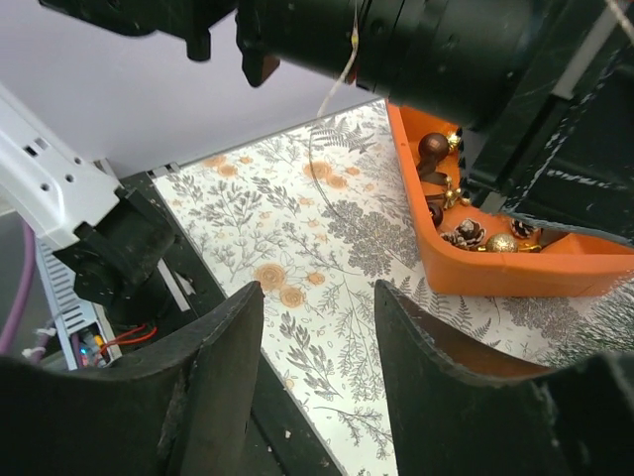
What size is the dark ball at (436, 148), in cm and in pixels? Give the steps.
Real span ≈ 4.8 cm
Endpoints: (418, 148), (450, 148)
Apparent span = 450 - 418 = 32 px
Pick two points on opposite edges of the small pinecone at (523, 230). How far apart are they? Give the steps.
Real span ≈ 3.0 cm
Endpoints: (510, 226), (532, 234)
Apparent span = √((532 - 510)² + (234 - 226)²) = 23 px
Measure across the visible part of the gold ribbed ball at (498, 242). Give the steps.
Real span ≈ 3.5 cm
Endpoints: (486, 242), (516, 242)
Apparent span = 516 - 486 = 30 px
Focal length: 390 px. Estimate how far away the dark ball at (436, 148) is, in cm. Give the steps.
Distance from the camera = focal length · real span / apparent span = 390 · 4.8 / 32 = 58.5 cm
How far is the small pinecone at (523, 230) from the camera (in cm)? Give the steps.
Distance from the camera = focal length · real span / apparent span = 390 · 3.0 / 23 = 50.9 cm
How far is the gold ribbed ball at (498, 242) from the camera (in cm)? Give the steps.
Distance from the camera = focal length · real span / apparent span = 390 · 3.5 / 30 = 45.5 cm
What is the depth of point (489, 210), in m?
0.148
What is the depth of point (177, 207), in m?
0.548
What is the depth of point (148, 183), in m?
0.602
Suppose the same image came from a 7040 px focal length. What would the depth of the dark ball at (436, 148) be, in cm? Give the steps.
Distance from the camera = focal length · real span / apparent span = 7040 · 4.8 / 32 = 1056.0 cm
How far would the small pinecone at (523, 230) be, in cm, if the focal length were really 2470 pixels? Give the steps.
Distance from the camera = focal length · real span / apparent span = 2470 · 3.0 / 23 = 322.2 cm
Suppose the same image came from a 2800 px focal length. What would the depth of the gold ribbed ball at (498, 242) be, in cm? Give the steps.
Distance from the camera = focal length · real span / apparent span = 2800 · 3.5 / 30 = 326.7 cm
